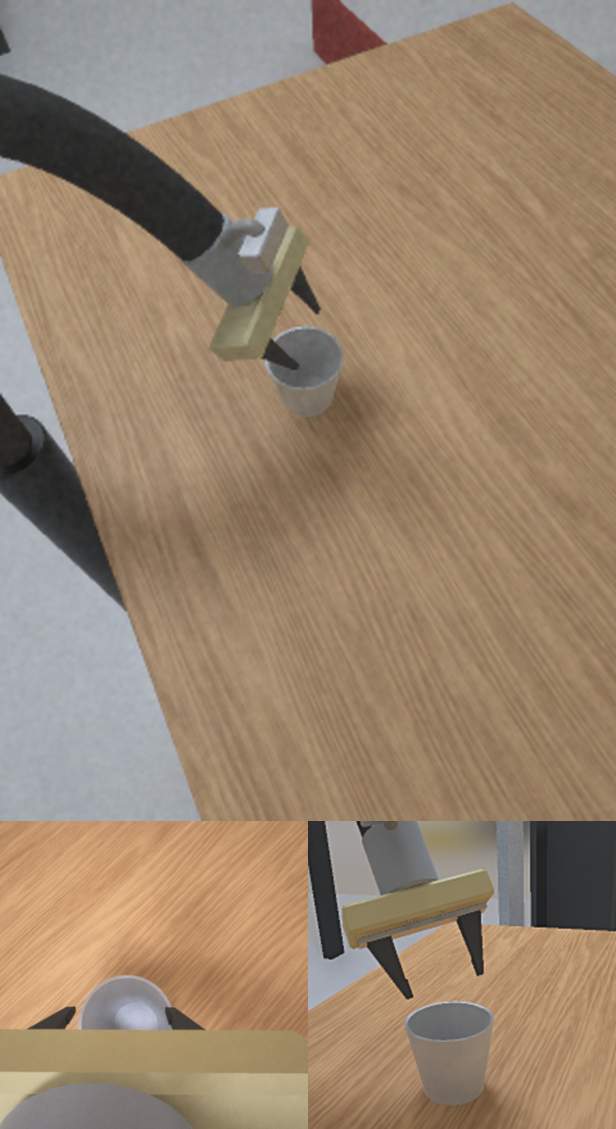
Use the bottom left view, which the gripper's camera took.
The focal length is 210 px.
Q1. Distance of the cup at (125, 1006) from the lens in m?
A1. 0.270 m.

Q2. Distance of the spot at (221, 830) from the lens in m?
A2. 0.345 m.

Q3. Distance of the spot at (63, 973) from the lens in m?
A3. 0.289 m.

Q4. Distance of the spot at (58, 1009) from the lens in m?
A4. 0.275 m.

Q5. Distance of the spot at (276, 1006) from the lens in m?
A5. 0.268 m.

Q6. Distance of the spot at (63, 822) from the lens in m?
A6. 0.369 m.

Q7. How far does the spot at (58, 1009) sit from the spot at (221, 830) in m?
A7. 0.382 m.

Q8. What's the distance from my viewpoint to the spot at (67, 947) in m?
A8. 0.300 m.

